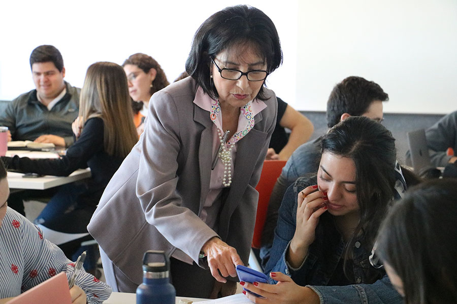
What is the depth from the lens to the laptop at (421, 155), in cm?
343.9
